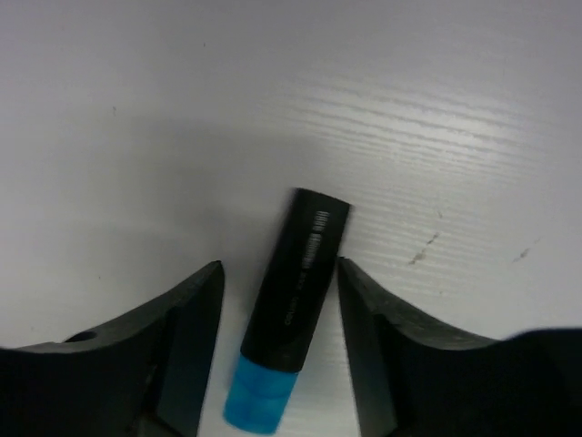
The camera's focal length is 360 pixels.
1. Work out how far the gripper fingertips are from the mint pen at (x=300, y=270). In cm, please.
1.1 centimeters
